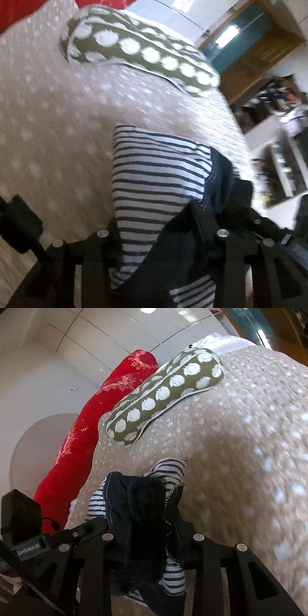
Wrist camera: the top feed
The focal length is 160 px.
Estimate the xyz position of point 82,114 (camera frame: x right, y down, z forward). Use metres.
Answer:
(-0.100, -0.056, 0.197)

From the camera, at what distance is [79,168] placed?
0.520 ft

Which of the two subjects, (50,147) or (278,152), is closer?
(50,147)

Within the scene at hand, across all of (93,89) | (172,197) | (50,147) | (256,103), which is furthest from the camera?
(256,103)

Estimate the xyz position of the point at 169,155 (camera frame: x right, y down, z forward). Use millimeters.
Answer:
(11, 1, 116)

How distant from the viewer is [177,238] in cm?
9.4

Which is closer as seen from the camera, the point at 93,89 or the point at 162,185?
the point at 162,185

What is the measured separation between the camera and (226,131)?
412 mm

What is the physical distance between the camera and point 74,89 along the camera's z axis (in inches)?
8.31

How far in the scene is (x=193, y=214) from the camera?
0.306 ft

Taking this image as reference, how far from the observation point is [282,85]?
53.28 inches

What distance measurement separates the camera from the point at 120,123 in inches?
8.78

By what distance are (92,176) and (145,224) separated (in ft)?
0.31

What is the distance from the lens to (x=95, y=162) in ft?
0.57

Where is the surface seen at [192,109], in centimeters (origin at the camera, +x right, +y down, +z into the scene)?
(9.6, -11.4, 37.5)

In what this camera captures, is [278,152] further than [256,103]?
No

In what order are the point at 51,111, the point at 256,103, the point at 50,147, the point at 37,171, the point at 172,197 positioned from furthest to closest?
the point at 256,103 → the point at 51,111 → the point at 50,147 → the point at 37,171 → the point at 172,197

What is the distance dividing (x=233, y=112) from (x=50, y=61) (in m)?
2.42

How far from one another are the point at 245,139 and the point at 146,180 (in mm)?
1787

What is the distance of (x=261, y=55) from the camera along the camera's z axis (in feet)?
5.86

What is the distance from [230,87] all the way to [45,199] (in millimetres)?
2873

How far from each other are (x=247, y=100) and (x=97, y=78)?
93.01 inches

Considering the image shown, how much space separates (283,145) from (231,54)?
2.24m
